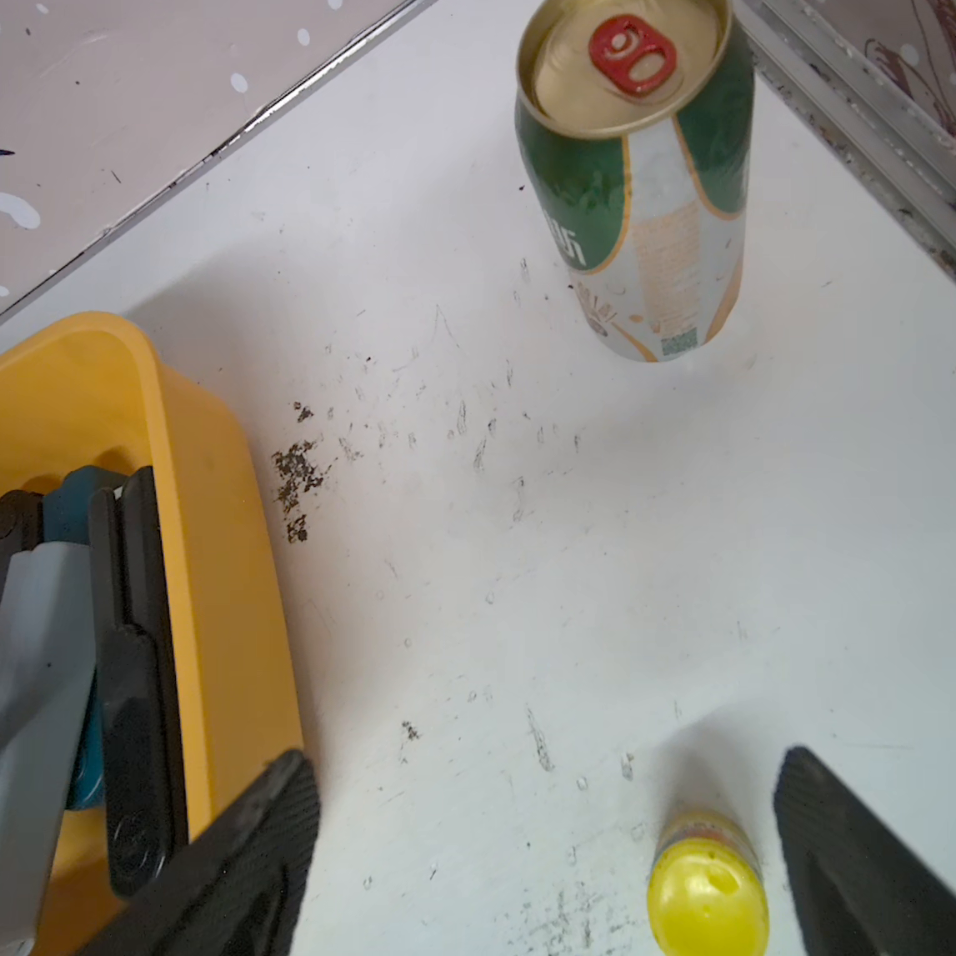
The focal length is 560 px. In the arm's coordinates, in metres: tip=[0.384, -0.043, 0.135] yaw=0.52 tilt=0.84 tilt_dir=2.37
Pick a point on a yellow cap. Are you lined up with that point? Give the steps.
Yellow cap: pixel (708, 899)
Where the gripper would land if lowered vertically: (647, 718)
Error right in the picture ≈ 0.019 m
Error up in the picture ≈ -0.041 m
Picture right, in the arm's axes = (cos(yaw), sin(yaw)) = (cos(0.52), sin(0.52)) = (0.868, 0.497)
Picture up, in the arm's axes = (-sin(yaw), cos(yaw)) = (-0.497, 0.868)
Move = error right × picture right + error up × picture up = 0.019 × (0.868, 0.497) + (-0.041) × (-0.497, 0.868) = (0.037, -0.026) m
Goal = tip + move = (0.384, -0.043) + (0.037, -0.026) = (0.421, -0.069) m
Distance to move = √(0.037² + (-0.026)²) = 0.045 m
Lined up (within 0.02 m)? 0.045 ≥ 0.02, so no
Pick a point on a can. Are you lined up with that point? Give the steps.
Can: pixel (636, 73)
Where the gripper would land if lowered vertically: (647, 718)
Error right in the picture ≈ 0.021 m
Error up in the picture ≈ 0.145 m
Picture right, in the arm's axes = (cos(yaw), sin(yaw)) = (cos(0.52), sin(0.52)) = (0.868, 0.497)
Picture up, in the arm's axes = (-sin(yaw), cos(yaw)) = (-0.497, 0.868)
Move = error right × picture right + error up × picture up = 0.021 × (0.868, 0.497) + 0.145 × (-0.497, 0.868) = (-0.054, 0.136) m
Goal = tip + move = (0.384, -0.043) + (-0.054, 0.136) = (0.330, 0.093) m
Distance to move = √((-0.054)² + 0.136²) = 0.146 m
Lined up (within 0.02 m)? 0.146 ≥ 0.02, so no
